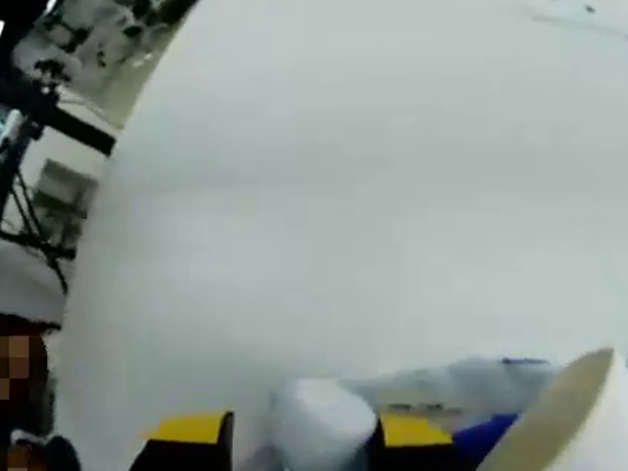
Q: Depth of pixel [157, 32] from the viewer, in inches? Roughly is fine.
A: Around 103 inches
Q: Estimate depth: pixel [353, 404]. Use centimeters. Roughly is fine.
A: Around 9 centimeters
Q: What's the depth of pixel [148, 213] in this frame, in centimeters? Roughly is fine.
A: Around 26 centimeters
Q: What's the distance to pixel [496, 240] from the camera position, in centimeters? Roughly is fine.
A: Around 13 centimeters
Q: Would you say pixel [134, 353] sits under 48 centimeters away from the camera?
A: Yes
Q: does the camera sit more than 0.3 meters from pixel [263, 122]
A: No
